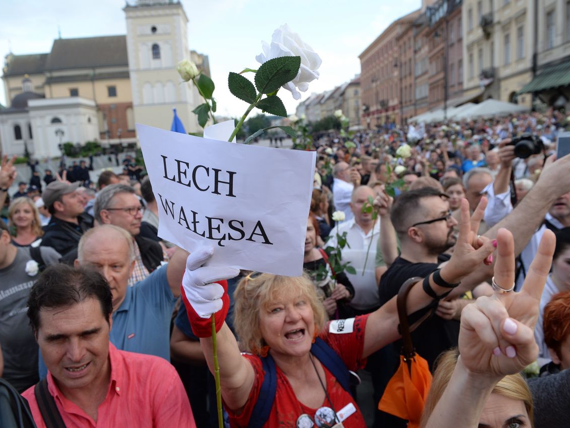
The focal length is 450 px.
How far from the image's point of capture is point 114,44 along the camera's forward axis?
73.3 meters

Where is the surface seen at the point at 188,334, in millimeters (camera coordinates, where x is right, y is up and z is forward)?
(-565, -707, 2627)

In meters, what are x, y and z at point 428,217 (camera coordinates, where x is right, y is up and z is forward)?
(0.86, -0.02, 2.72)

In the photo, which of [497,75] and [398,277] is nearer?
[398,277]

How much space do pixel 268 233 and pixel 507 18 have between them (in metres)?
38.2

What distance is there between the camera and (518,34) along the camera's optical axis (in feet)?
105

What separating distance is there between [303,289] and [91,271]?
993mm

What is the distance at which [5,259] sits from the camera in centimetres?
338

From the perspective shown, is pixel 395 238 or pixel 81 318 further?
pixel 395 238

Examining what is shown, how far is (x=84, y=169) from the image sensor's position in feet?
55.7

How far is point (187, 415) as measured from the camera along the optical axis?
1.85 m

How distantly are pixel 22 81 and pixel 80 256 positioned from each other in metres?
83.0

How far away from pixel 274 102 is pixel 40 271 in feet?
9.90

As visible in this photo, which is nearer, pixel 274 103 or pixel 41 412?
pixel 274 103

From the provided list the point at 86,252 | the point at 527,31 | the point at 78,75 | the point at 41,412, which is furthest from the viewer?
the point at 78,75

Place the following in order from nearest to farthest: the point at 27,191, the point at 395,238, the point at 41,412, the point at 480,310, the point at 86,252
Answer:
the point at 480,310, the point at 41,412, the point at 86,252, the point at 395,238, the point at 27,191

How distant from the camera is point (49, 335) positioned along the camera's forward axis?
173cm

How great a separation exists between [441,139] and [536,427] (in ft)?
46.6

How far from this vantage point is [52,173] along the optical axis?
24734mm

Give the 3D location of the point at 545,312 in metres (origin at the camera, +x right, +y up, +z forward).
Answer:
(1.28, -0.48, 2.24)

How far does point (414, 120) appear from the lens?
32775 mm

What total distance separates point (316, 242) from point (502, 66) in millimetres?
36248

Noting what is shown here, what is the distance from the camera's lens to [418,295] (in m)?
2.10
